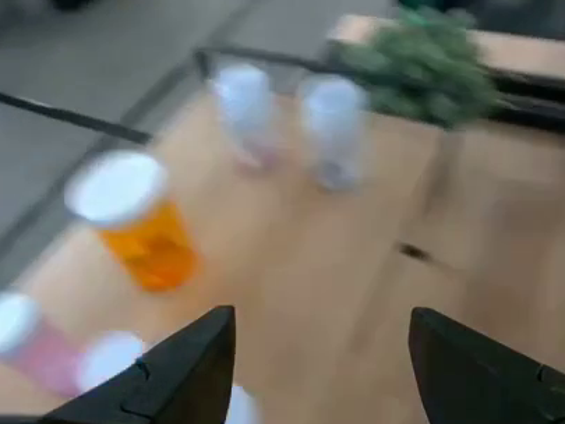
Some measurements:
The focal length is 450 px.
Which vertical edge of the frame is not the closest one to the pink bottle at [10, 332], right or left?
Right.

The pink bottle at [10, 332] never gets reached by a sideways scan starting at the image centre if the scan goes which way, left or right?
Right.

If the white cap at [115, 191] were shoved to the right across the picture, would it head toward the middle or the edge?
The middle.

